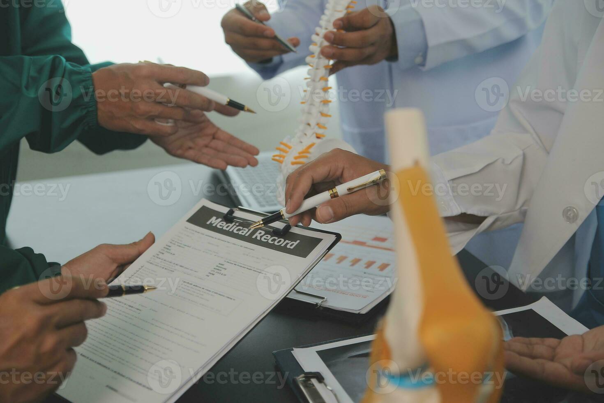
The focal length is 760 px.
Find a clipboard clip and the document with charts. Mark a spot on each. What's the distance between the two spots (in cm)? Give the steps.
Clipboard clip: at (241, 221), depth ≈ 83.3 cm
Document with charts: at (353, 266), depth ≈ 89.0 cm
Difference in the image plane ≈ 13.7 cm
Depth difference = 89.0 − 83.3 = 5.7 cm
Distance = √(difference in the image plane² + depth difference²) = √(13.7² + 5.7²) = 14.8 cm
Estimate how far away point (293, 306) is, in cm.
81.9
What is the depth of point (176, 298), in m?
0.758
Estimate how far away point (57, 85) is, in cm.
98.2
